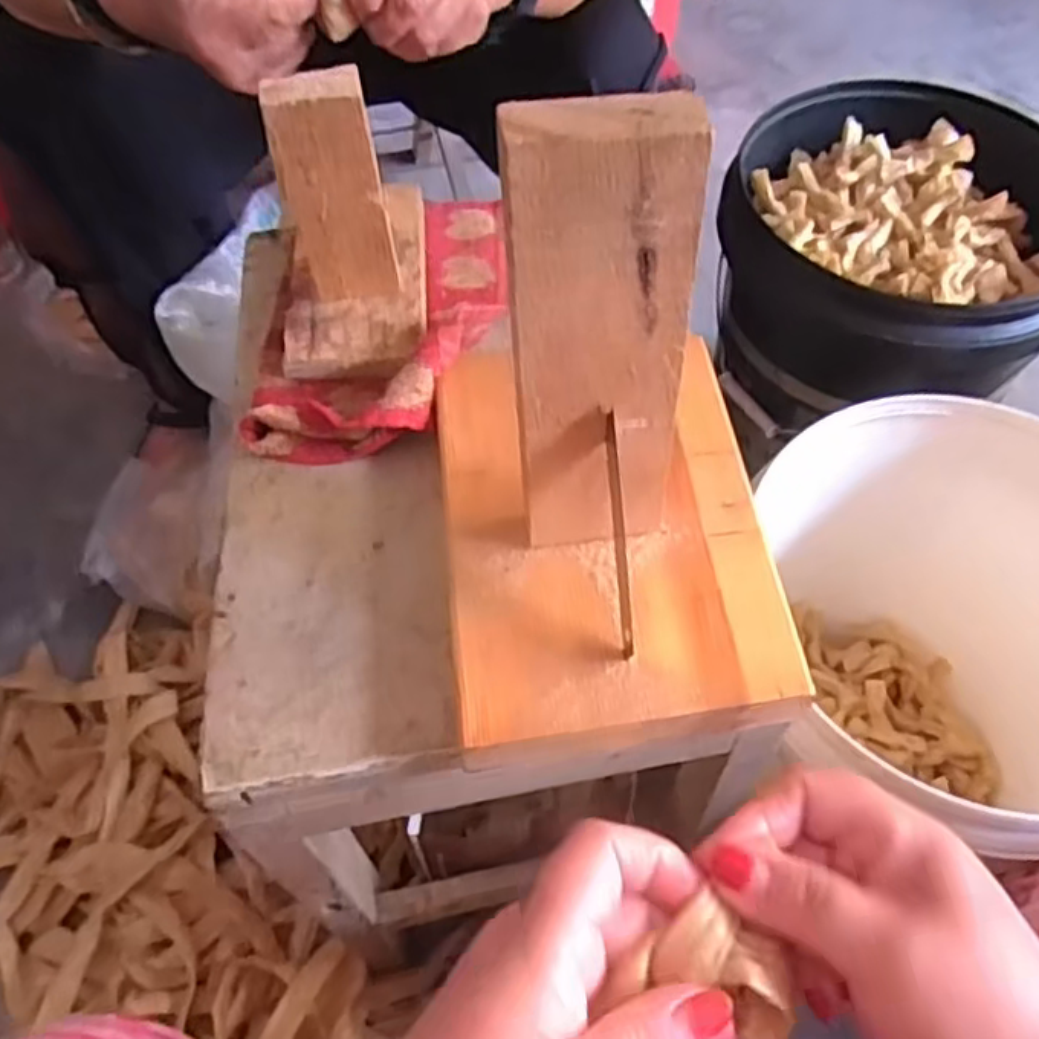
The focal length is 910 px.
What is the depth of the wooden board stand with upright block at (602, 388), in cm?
33.1
